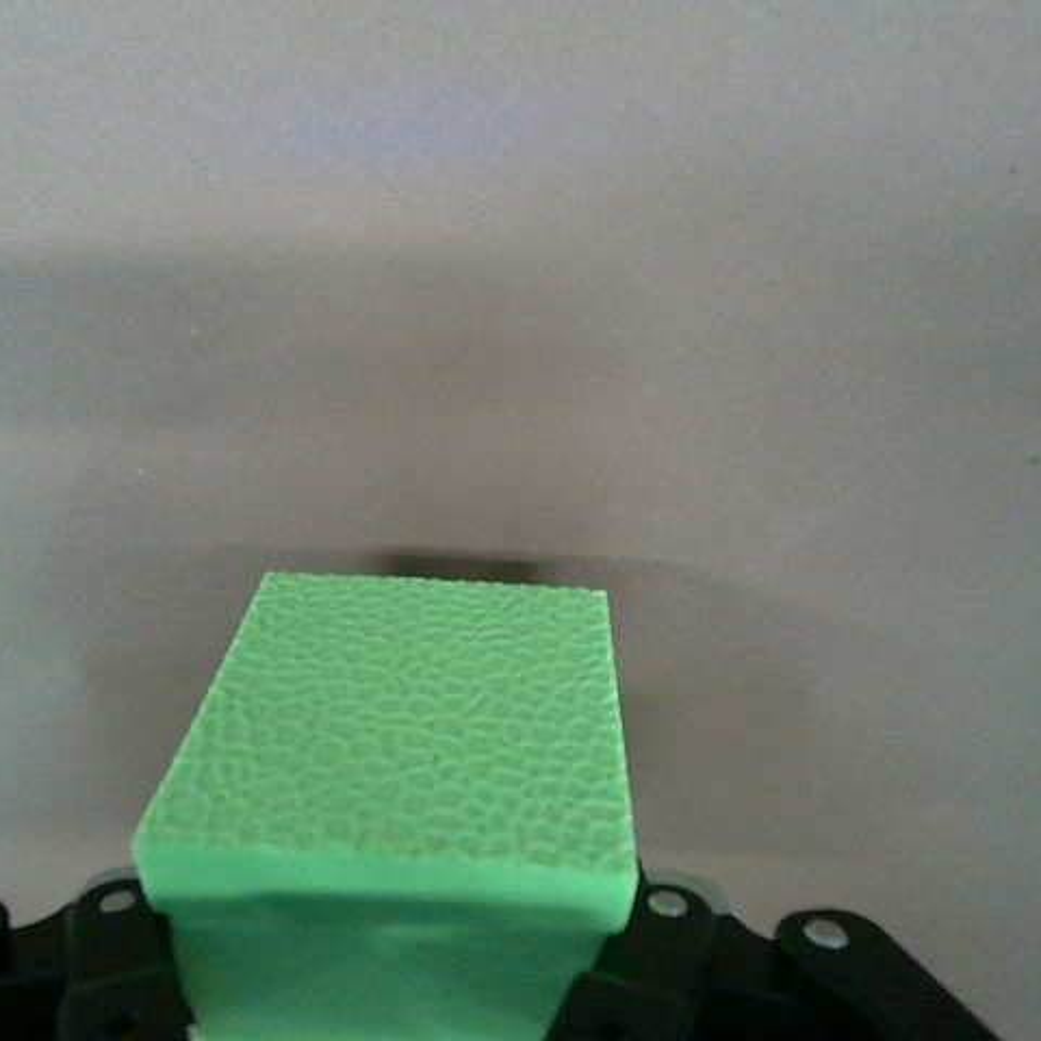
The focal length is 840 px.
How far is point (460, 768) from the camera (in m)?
0.110
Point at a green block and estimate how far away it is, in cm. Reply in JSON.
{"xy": [389, 851], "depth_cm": 9.9}
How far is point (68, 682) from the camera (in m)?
0.201
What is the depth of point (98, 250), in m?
0.151
